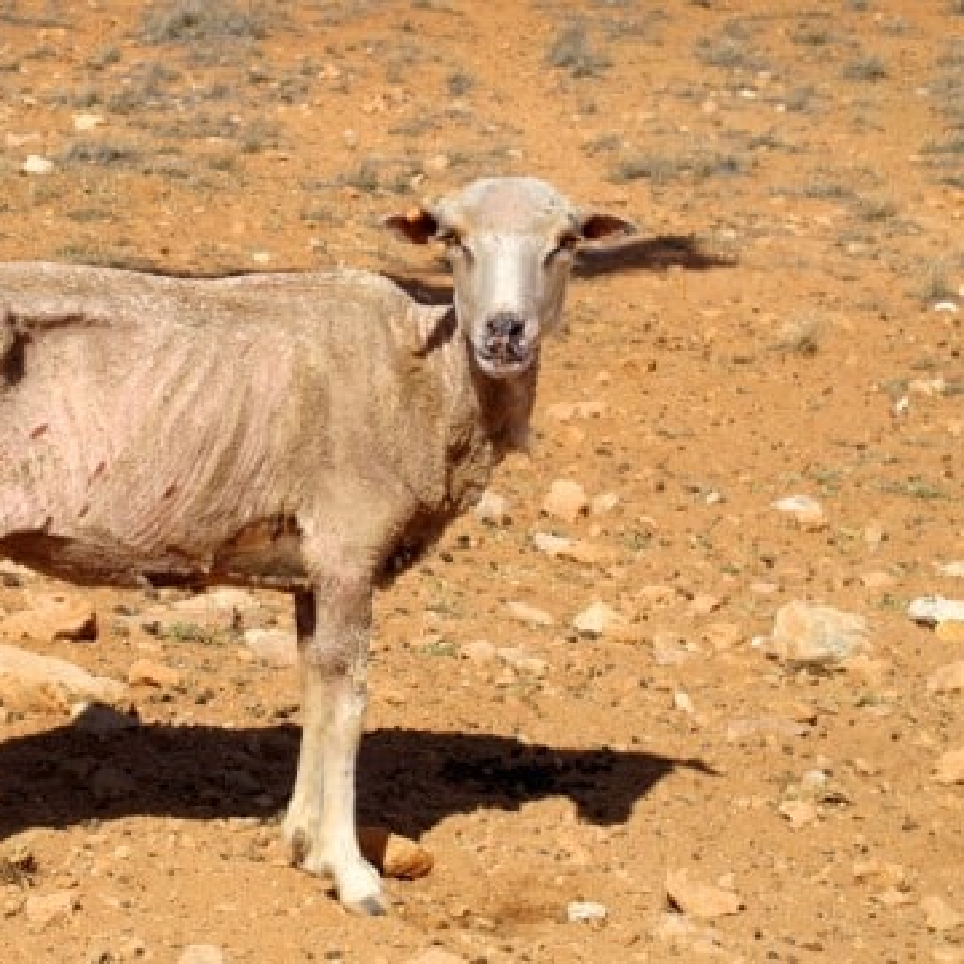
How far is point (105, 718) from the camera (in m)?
6.996
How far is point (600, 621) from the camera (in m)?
8.352
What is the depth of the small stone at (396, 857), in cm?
607.8
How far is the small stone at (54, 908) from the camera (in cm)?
550.0
